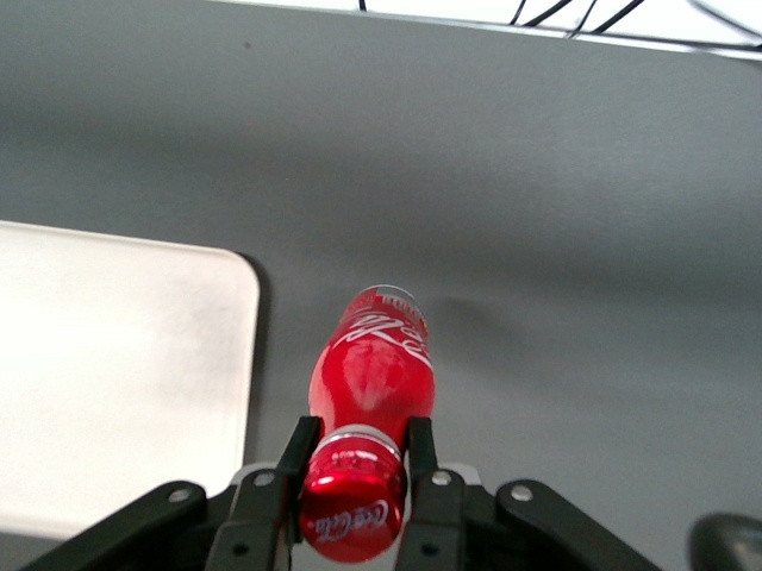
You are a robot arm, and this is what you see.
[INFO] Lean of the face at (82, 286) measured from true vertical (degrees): 90
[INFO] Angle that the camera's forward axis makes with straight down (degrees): 5
